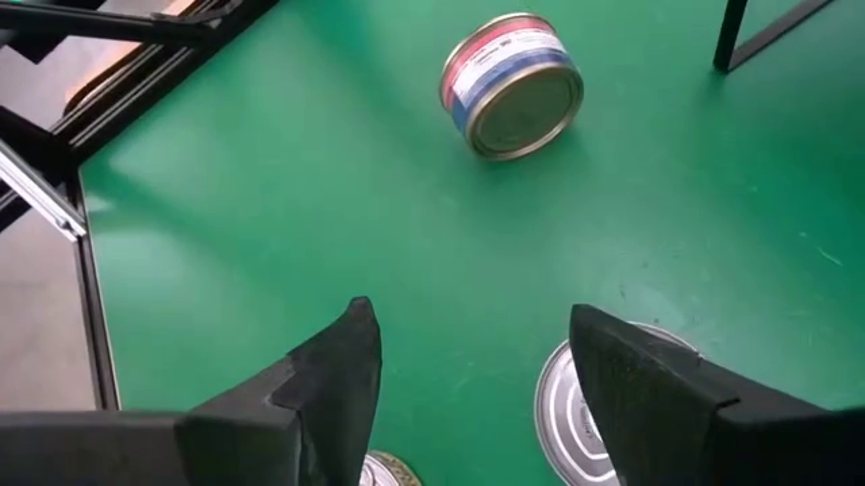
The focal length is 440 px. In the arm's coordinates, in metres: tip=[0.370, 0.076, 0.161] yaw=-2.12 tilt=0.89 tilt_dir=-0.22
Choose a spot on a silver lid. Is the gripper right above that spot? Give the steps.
Silver lid: pixel (568, 416)
Spot straight below the gripper: (559, 392)
Offset right in the image ≈ 0.003 m
Offset up in the image ≈ -0.011 m
Image right, in the arm's axes = (cos(yaw), sin(yaw)) = (cos(-2.12), sin(-2.12)) = (-0.522, -0.853)
Image up, in the arm's axes = (-sin(yaw), cos(yaw)) = (0.853, -0.522)
Move = offset right · image right + offset up · image up = 0.003 · (-0.522, -0.853) + (-0.011) · (0.853, -0.522) = (-0.011, 0.003) m
Goal = tip + move = (0.370, 0.076) + (-0.011, 0.003) = (0.359, 0.079) m
Length of the move = √((-0.011)² + 0.003²) = 0.011 m
Lined up (within 0.02 m)? 0.011 < 0.02, so yes
